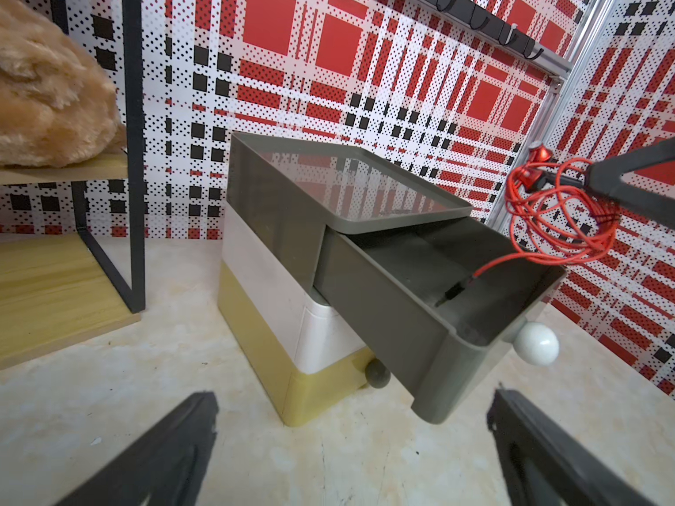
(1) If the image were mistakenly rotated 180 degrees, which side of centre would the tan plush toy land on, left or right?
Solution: Right.
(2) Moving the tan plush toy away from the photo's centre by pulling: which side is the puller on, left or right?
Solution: Left.
